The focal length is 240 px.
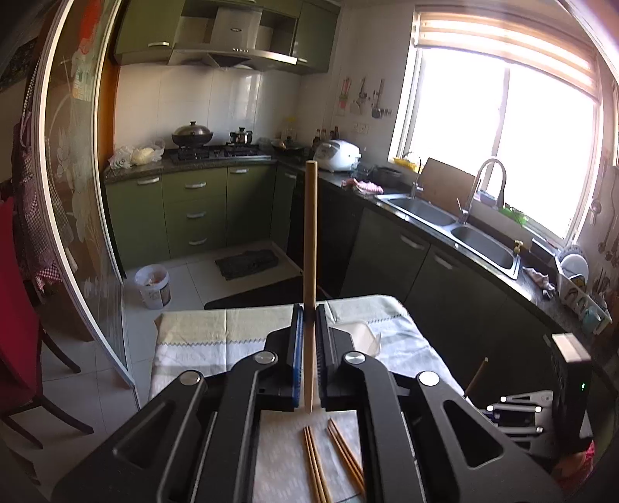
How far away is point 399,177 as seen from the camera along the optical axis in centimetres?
144.0

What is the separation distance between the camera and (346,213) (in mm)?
1253

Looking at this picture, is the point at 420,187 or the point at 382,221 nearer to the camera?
the point at 382,221

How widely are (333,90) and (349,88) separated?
6.59 inches

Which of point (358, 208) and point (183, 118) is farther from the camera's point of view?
point (183, 118)

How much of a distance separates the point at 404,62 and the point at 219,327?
1.89 m

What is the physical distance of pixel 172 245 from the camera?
1541mm

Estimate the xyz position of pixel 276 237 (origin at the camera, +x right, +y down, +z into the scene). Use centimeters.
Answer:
(-25.4, -13.5, 196.1)

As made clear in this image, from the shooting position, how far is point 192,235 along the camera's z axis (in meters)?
1.61

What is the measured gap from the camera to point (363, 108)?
1586 mm

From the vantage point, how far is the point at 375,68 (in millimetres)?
1366

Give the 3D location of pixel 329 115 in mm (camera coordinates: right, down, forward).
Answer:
(192, -1212, 1829)

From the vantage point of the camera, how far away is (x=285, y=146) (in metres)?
1.73

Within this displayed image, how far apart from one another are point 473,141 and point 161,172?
1.98 metres

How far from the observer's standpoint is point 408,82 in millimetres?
1269

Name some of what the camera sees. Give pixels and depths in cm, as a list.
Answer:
- pale chopstick [310,248]: 13.3 cm

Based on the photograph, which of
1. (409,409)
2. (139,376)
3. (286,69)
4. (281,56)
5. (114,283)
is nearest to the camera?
(409,409)

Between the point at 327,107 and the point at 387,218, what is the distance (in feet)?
4.46
